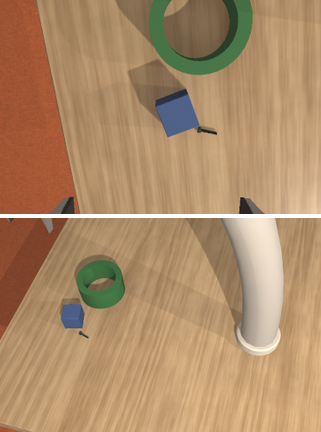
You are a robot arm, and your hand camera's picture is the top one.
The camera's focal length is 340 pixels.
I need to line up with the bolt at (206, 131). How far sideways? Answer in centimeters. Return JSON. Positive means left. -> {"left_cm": -6}
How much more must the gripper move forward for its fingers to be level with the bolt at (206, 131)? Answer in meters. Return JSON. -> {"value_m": 0.27}
